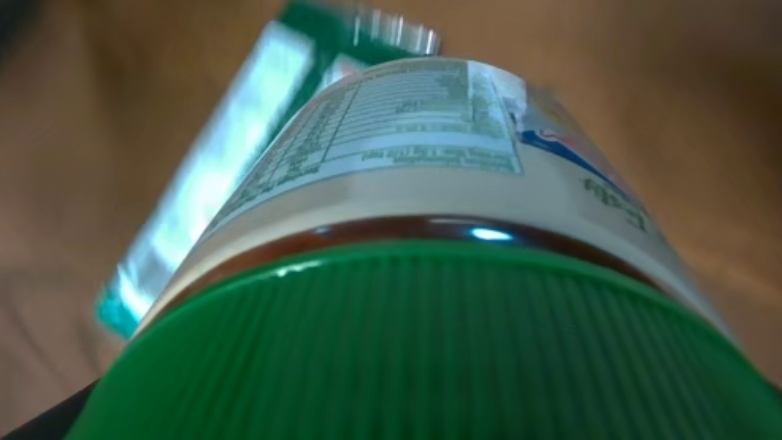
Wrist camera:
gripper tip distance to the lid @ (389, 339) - 49 millimetres
